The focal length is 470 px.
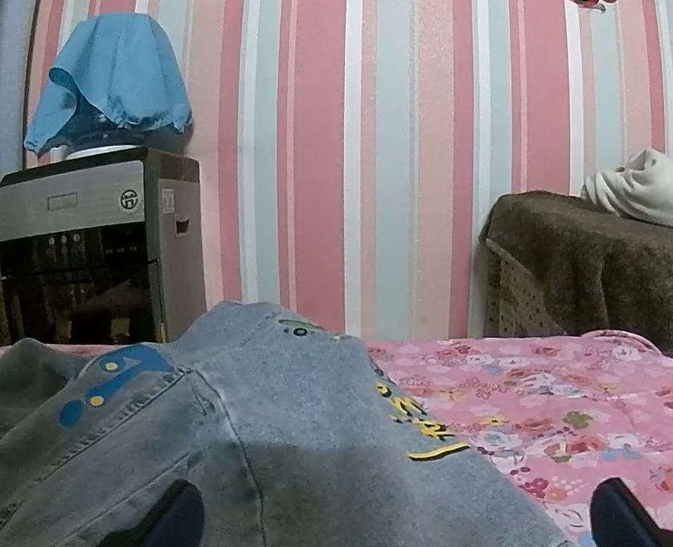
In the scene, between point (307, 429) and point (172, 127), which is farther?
point (172, 127)

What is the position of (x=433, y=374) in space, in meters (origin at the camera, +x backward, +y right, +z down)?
(-0.485, 0.102, 0.107)

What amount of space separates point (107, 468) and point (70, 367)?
0.519ft

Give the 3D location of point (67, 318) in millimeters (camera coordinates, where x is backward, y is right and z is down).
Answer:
(-822, -536, 69)

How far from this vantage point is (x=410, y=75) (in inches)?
38.61

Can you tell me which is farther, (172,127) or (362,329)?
(362,329)

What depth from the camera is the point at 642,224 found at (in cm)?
68.8

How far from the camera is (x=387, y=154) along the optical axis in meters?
1.013

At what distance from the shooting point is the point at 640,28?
0.918 meters

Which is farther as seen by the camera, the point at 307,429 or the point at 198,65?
the point at 198,65

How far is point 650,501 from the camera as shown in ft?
0.710

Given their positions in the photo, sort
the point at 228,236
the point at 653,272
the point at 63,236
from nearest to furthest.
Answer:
the point at 653,272 → the point at 63,236 → the point at 228,236

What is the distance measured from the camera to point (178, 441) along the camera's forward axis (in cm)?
30.4

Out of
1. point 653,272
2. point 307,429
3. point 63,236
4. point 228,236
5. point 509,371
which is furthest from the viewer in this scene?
point 228,236

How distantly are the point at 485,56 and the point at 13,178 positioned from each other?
101.3 centimetres

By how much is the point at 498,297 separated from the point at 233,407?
33.61 inches

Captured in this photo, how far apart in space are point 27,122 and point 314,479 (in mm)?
1272

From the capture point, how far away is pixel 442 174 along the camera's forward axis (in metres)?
1.013

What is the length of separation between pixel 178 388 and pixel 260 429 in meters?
0.199

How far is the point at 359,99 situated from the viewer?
3.265 ft

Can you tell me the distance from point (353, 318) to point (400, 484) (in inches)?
34.89

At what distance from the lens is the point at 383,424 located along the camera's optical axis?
23.6 cm

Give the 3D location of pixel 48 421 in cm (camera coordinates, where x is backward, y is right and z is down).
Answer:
(-29.8, -22.4, 10.1)
